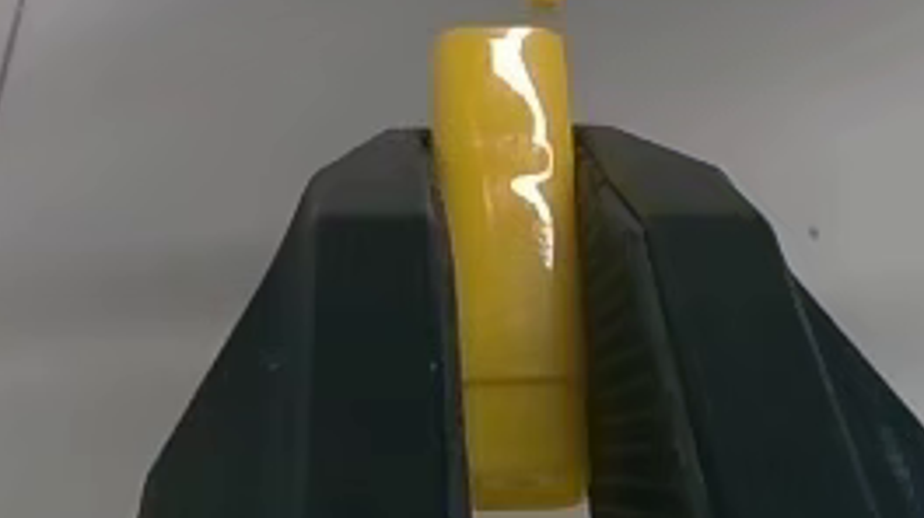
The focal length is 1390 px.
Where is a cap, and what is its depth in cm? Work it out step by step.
Pixel: (512, 239)
Edges: (497, 27), (521, 510)
Apparent span = √((521 − 497)² + (510 − 27)²) = 484 px
True span ≈ 3.2 cm
Depth = focal length × true span / apparent span = 1390 × 3.2 / 484 = 9.2 cm
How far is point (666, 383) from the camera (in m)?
0.069
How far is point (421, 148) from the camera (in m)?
0.094
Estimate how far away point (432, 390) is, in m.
0.068
